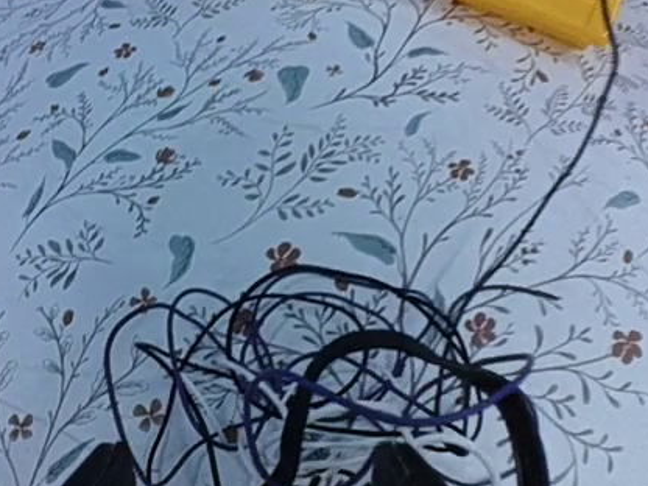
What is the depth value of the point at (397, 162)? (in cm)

27.5cm

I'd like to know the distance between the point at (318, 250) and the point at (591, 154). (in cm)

16.8cm

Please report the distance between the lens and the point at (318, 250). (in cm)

24.9cm

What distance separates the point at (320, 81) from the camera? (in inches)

12.2in

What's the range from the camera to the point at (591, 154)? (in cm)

27.8cm

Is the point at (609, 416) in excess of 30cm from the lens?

No

